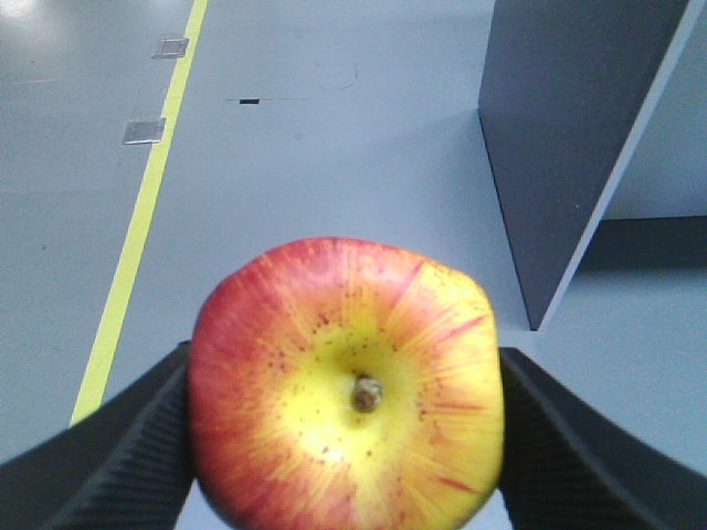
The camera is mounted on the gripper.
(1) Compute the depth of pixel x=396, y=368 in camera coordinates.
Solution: Somewhere near 5.2 inches.
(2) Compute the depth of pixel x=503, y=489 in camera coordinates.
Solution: Somewhere near 4.6 inches.
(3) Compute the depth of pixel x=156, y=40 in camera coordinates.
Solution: Somewhere near 78.8 inches.
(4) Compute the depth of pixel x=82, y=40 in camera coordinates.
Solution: Somewhere near 79.8 inches.
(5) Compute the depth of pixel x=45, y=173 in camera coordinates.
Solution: Somewhere near 63.2 inches.
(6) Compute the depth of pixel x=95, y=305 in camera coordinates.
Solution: Somewhere near 52.0 inches.
